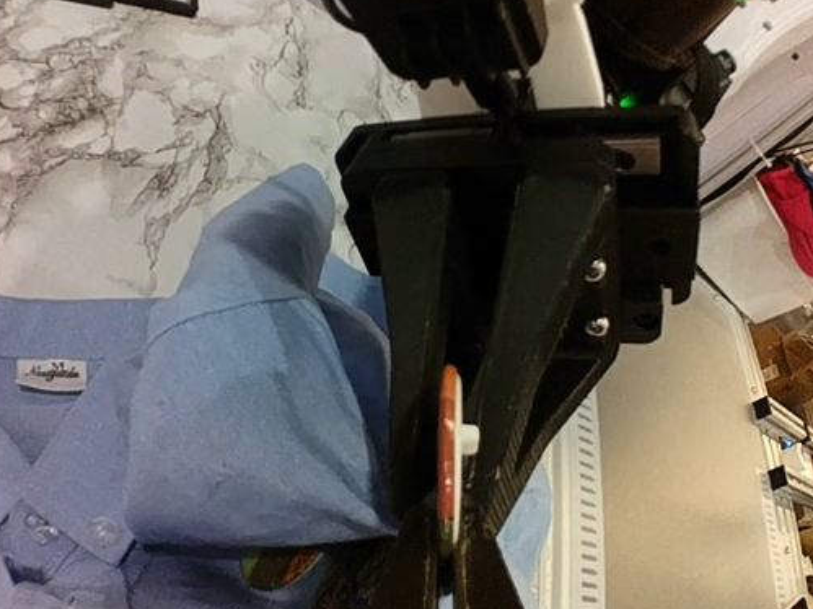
Getting the TCP in line with the white button at pixel (x=101, y=528) takes 12.8 centimeters to the left and 7.8 centimeters down.
The TCP must translate sideways to align with the garment at pixel (x=36, y=559), by 14.6 centimeters to the left.
Distance from the claw tips to the small white label at pixel (x=36, y=373) is estimated at 20.6 centimeters.
Along where the gripper points, the separation between its tips and the garment at pixel (x=36, y=559) is 1.7 centimeters.
Projected onto the approach axis, the distance from the fingertips to the white button at pixel (x=101, y=528) comes to 4.0 centimeters.
To line up on the garment at pixel (x=36, y=559), the camera view shows the gripper should go down.
